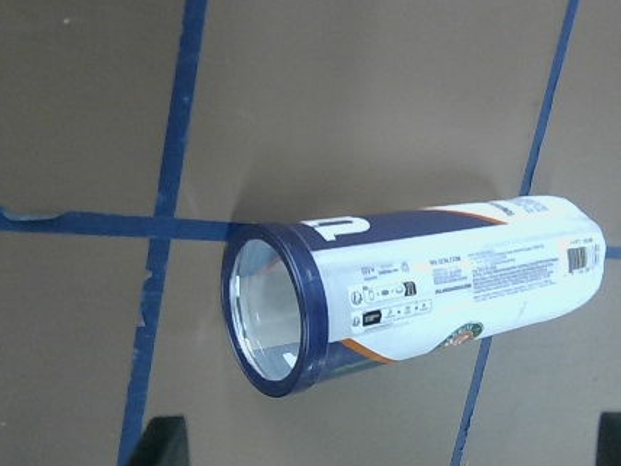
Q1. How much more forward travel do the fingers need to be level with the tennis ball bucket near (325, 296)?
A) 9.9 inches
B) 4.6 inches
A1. B) 4.6 inches

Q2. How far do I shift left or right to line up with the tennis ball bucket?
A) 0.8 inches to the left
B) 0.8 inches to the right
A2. A) 0.8 inches to the left

